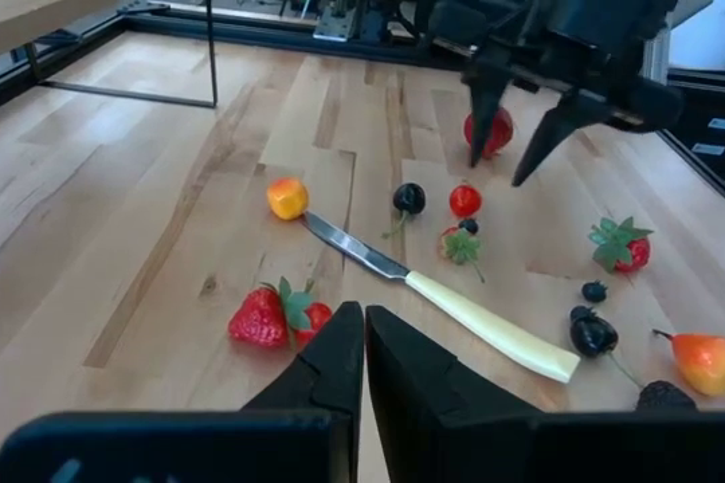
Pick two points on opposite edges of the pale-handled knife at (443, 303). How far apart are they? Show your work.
Real size ≈ 18.6 cm
Edge pixels: (312, 233), (572, 373)
Apparent size = √((572 − 312)² + (373 − 233)²) = 295 px
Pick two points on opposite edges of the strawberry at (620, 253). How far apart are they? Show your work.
Real size ≈ 3.5 cm
Edge pixels: (620, 224), (620, 271)
Apparent size = 271 − 224 = 47 px
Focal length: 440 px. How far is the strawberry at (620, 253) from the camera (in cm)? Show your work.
Distance = focal length × real size ÷ apparent size = 440 × 3.5 ÷ 47 = 32.8 cm
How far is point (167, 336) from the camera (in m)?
0.245
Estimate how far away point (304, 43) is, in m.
0.634
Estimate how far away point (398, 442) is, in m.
0.077
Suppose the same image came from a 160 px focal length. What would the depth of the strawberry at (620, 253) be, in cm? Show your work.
Distance = focal length × real size ÷ apparent size = 160 × 3.5 ÷ 47 = 11.9 cm
